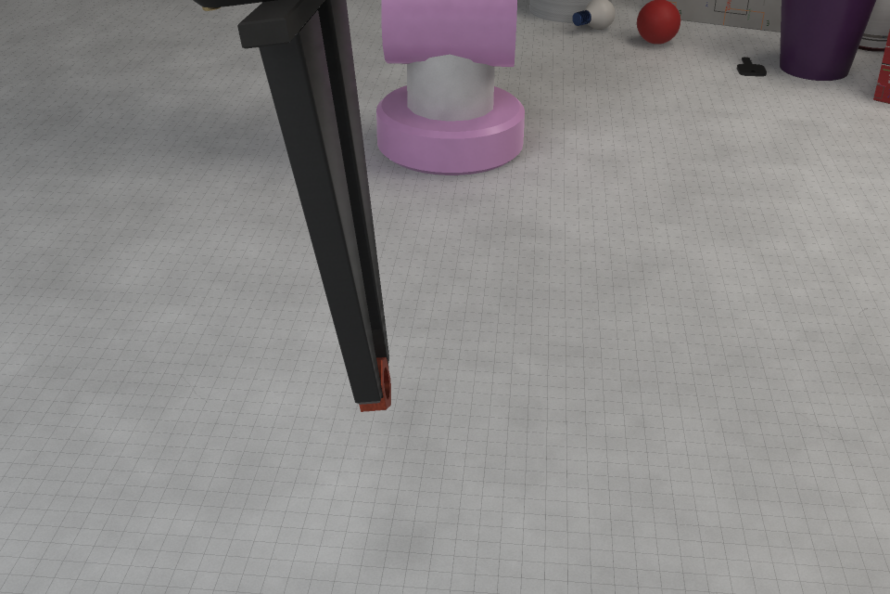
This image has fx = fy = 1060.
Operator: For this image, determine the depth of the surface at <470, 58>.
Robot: 30.3 inches
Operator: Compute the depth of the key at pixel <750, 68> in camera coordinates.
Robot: 39.1 inches
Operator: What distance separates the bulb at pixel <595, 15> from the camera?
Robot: 42.3 inches
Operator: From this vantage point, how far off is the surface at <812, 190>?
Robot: 30.7 inches
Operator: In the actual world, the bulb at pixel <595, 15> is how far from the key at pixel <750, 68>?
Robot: 6.8 inches
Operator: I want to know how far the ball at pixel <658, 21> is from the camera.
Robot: 40.5 inches
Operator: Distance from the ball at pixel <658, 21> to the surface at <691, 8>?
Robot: 4.2 inches
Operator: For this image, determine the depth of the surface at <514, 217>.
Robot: 29.1 inches
